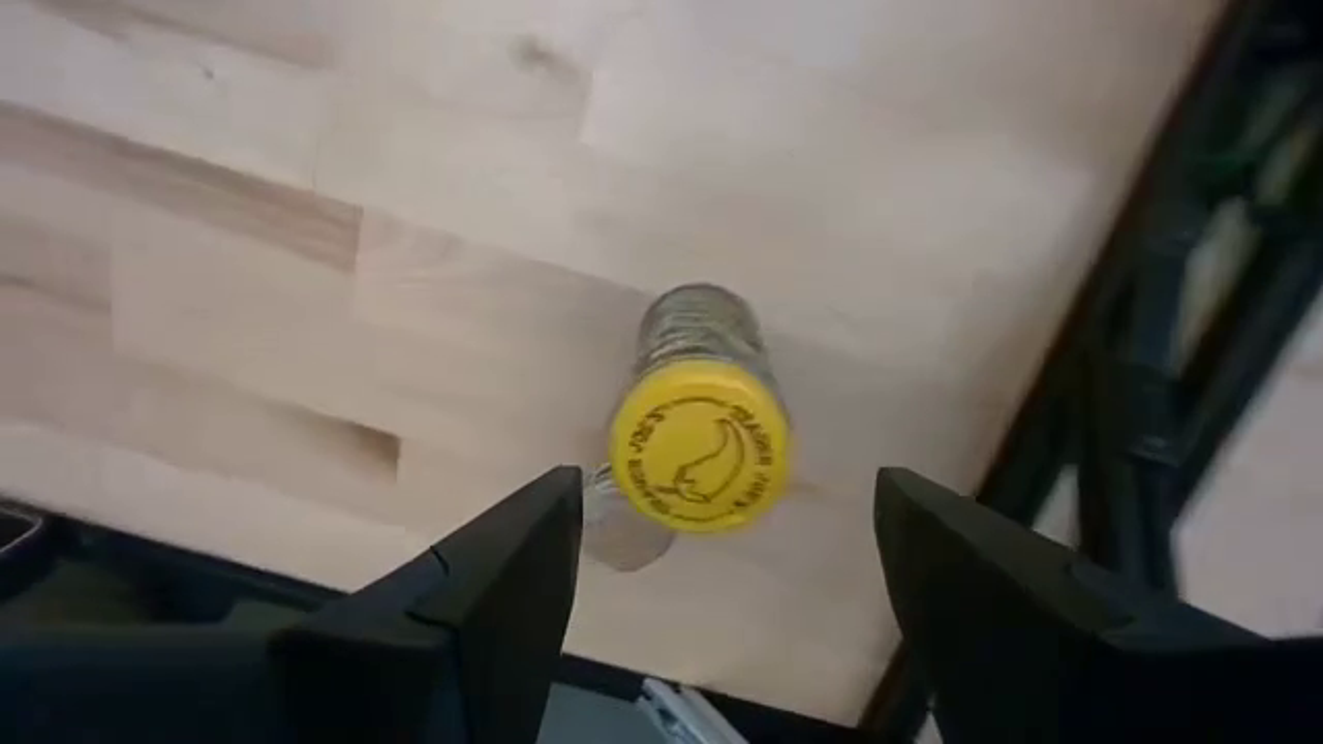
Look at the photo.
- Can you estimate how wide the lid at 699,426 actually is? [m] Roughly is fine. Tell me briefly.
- In reality, the lid at 699,426 is 0.05 m wide.
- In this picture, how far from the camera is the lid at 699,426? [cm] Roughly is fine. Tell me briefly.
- Looking through the camera, the lid at 699,426 is about 17 cm away.
